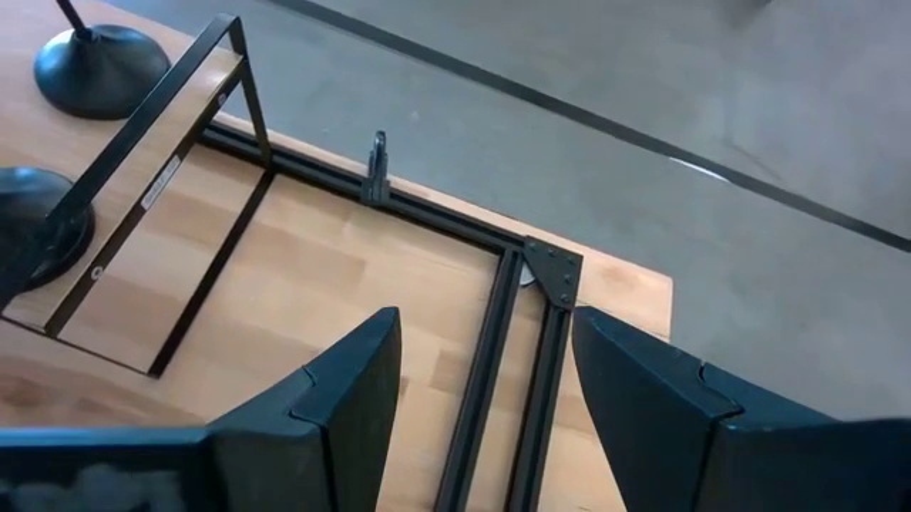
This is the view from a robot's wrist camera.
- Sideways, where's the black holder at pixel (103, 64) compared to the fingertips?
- Looks like 21 centimetres to the left.
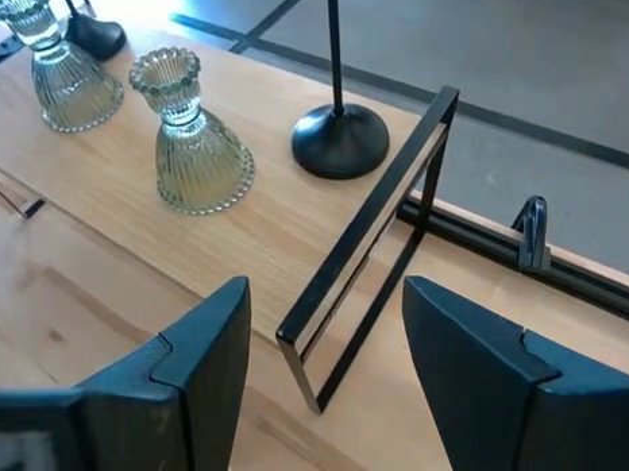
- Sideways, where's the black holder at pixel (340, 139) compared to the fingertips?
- Looks like 2 centimetres to the right.
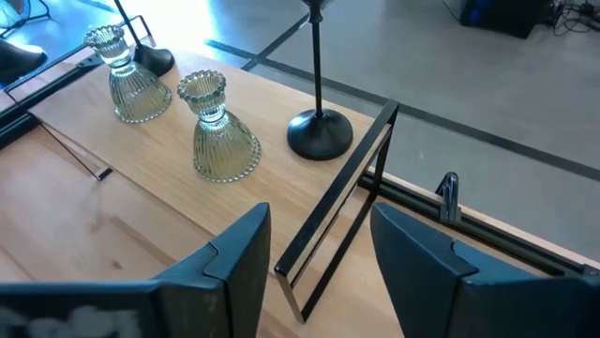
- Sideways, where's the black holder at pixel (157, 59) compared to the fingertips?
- Looks like 20 centimetres to the left.
